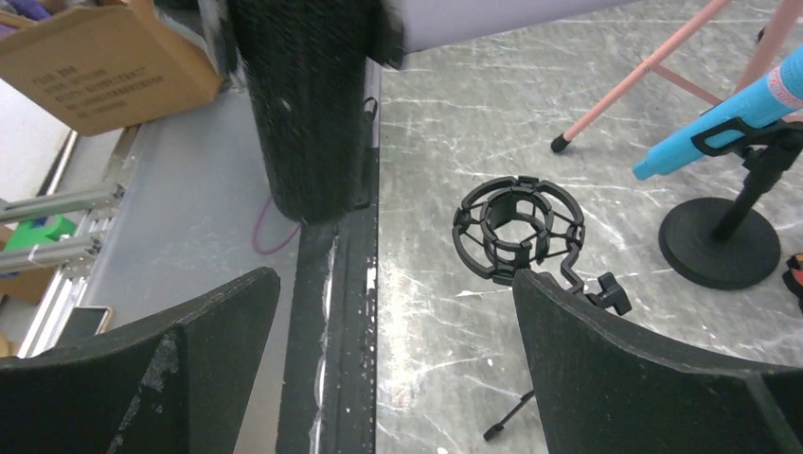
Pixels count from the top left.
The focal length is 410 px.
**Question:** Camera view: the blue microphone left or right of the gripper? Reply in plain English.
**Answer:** Going by the photo, right.

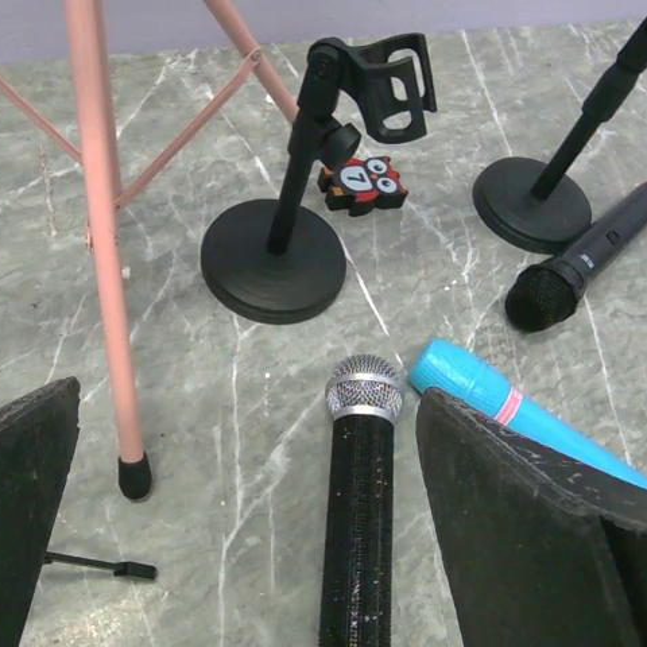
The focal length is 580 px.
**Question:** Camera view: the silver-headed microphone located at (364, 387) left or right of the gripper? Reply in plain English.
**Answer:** Going by the photo, right.

